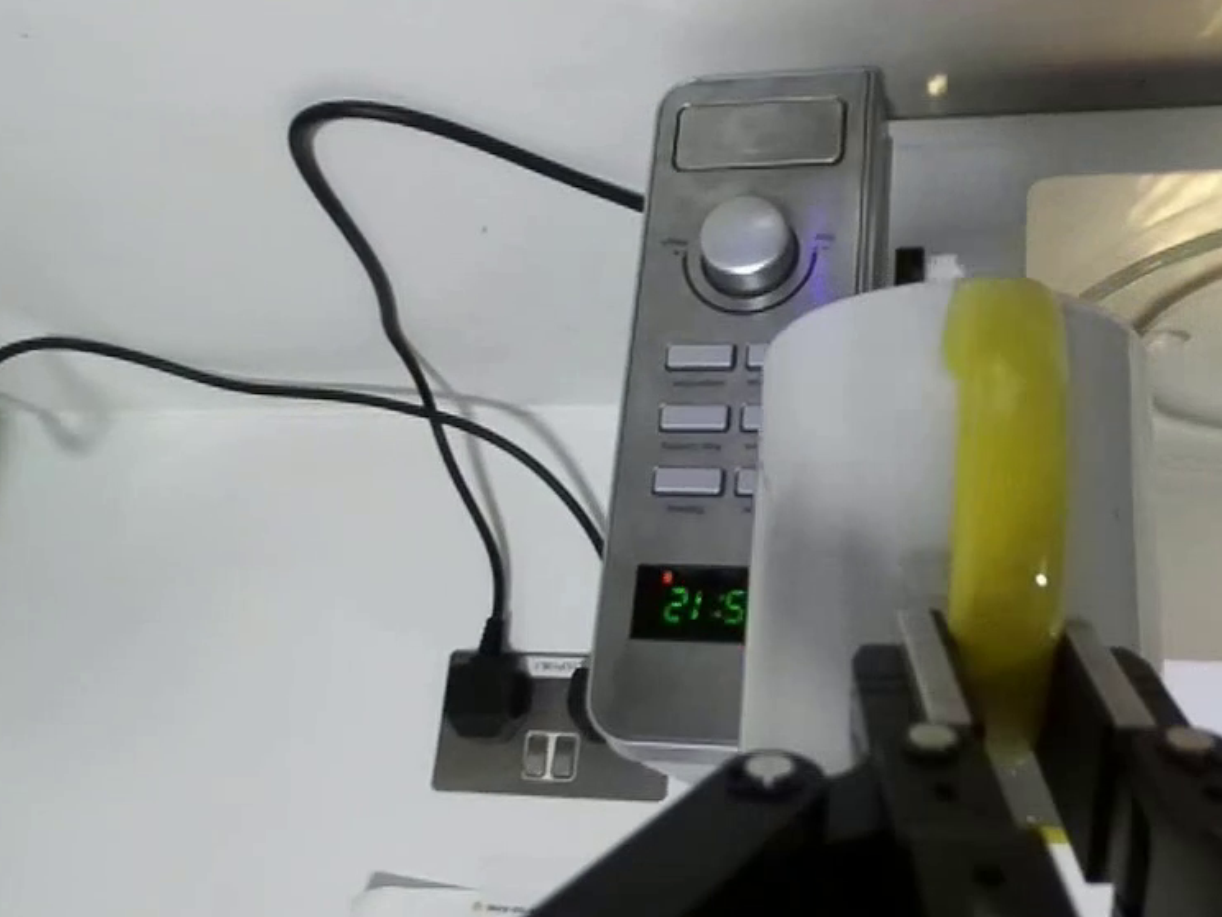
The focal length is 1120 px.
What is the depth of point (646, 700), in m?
0.337
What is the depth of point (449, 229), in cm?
53.9
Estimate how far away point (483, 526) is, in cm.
70.3
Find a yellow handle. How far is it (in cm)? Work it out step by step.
Pixel: (1006, 334)
Opposite edges: (1004, 279), (1009, 746)
Span in pixels = √((1009 − 1004)² + (746 − 279)²) = 467 px
Real span ≈ 7.0 cm
Depth = focal length × real span / span in pixels = 1120 × 7.0 / 467 = 16.8 cm
